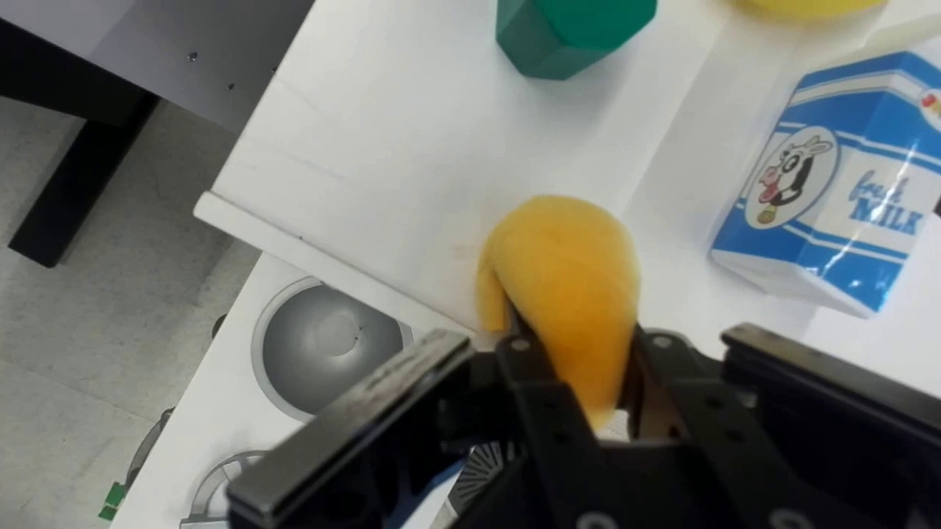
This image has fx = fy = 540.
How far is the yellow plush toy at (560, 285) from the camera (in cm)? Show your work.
Actual size: about 5.3 cm
Edges: (494, 228), (629, 345)
Size in pixels = sqrt((629 - 494)^2 + (345 - 228)^2) = 179 px
Depth = focal length * actual size / size in pixels = 540 * 5.3 / 179 = 16.0 cm
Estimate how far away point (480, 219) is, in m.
0.19
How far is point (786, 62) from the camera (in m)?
0.20
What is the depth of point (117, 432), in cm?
99.4
